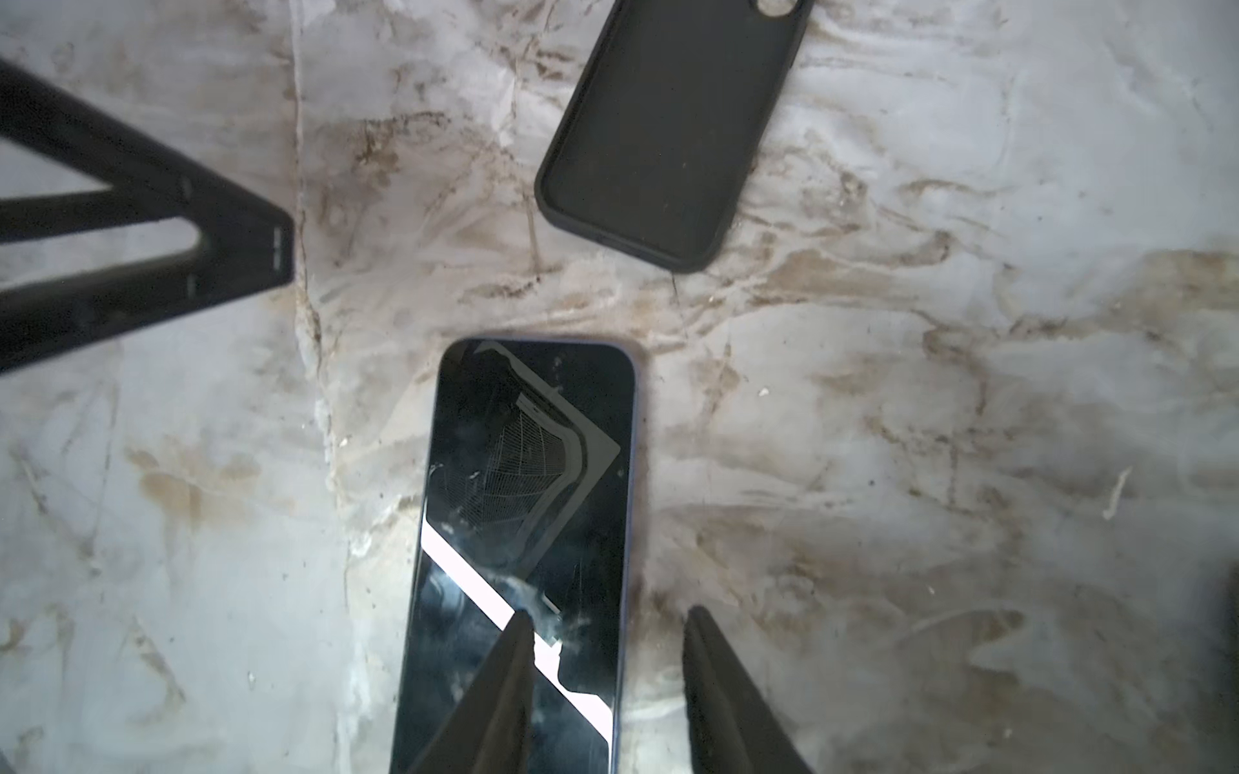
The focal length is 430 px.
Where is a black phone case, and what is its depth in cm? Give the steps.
Position in the image: (647, 162)
Edge pixels: (583, 74), (758, 142)
Apparent span = √((758 - 583)² + (142 - 74)²) = 188 px
Physical span ≈ 7.5 cm
Distance = focal length × physical span / apparent span = 430 × 7.5 / 188 = 17.2 cm
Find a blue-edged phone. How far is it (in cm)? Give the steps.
Position in the image: (526, 504)
Edge pixels: (419, 553), (627, 565)
Apparent span = √((627 - 419)² + (565 - 553)²) = 208 px
Physical span ≈ 7.0 cm
Distance = focal length × physical span / apparent span = 430 × 7.0 / 208 = 14.5 cm
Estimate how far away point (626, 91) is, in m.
0.175
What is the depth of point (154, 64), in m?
0.203
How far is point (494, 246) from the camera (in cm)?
17.1
